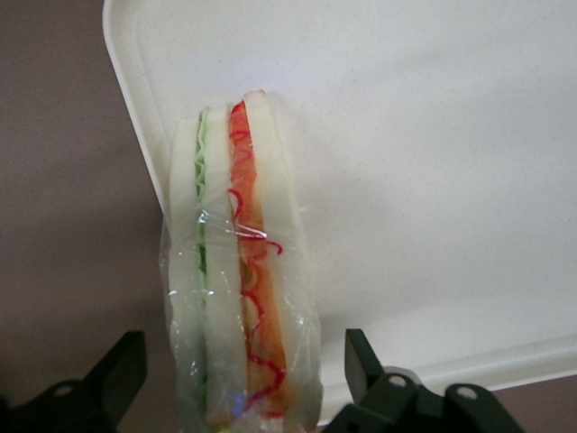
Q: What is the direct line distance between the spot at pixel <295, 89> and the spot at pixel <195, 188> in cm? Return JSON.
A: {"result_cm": 7.4}
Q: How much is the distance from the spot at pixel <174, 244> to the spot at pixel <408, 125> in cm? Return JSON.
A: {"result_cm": 13.2}
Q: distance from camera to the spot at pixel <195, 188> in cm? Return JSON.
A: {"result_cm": 15.5}
